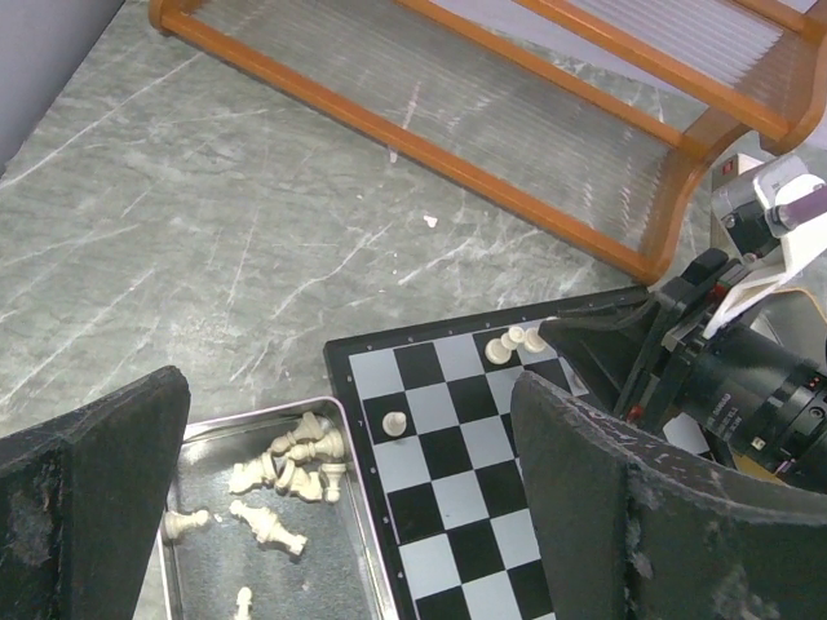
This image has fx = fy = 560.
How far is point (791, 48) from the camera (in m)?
0.413
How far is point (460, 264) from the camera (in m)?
0.462
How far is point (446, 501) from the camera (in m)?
0.365
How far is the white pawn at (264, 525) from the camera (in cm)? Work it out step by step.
Real size: about 5.1 cm
Edges: (233, 501), (299, 553)
Apparent size = sqrt((299 - 233)^2 + (553 - 501)^2) = 84 px
Distance from the camera = focal length * real size / apparent size = 560 * 5.1 / 84 = 34.0 cm
